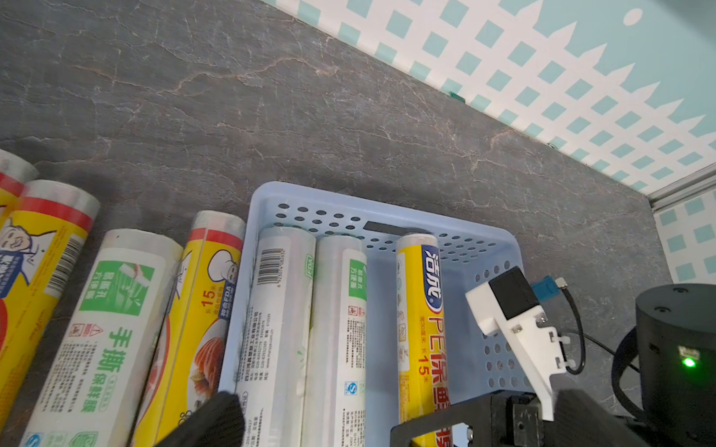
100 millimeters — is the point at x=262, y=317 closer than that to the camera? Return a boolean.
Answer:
false
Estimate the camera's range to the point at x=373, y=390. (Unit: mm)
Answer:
294 millimeters
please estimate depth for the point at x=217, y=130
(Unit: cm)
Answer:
35 centimeters
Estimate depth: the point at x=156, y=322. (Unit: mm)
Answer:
240 millimeters
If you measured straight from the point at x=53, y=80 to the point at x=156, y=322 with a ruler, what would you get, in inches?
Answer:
9 inches
